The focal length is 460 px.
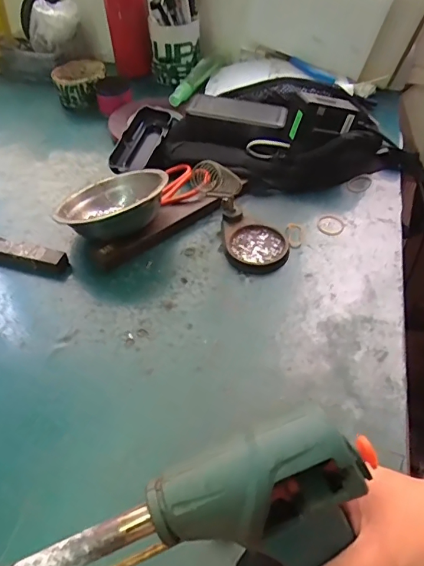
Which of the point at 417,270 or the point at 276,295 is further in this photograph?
the point at 417,270

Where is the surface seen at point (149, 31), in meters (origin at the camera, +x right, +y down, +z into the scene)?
(-0.096, -0.387, 0.696)

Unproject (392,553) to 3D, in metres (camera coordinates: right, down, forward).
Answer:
(0.080, 0.119, 0.207)

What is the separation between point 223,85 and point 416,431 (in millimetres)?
847

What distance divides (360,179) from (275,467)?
0.455 m

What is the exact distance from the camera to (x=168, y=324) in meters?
0.438

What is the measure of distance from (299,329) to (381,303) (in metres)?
0.085

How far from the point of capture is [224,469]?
19.3 centimetres

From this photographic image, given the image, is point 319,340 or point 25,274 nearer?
point 319,340

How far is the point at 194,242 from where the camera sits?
20.22 inches

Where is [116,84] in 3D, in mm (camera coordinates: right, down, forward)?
(-147, -305, 697)

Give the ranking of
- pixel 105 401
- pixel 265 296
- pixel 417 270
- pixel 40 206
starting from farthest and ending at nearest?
pixel 417 270 > pixel 40 206 > pixel 265 296 > pixel 105 401

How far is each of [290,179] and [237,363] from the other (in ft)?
0.851

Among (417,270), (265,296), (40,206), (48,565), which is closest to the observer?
(48,565)

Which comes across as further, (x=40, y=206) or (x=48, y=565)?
(x=40, y=206)

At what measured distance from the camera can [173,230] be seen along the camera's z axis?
52.7cm

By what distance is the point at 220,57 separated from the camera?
75.1 cm

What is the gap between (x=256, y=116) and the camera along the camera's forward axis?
593 mm

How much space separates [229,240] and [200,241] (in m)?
0.034

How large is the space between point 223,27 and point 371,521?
719 mm

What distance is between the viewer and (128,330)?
1.423 feet

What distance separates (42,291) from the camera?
0.470 meters

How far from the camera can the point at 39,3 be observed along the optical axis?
71.7cm
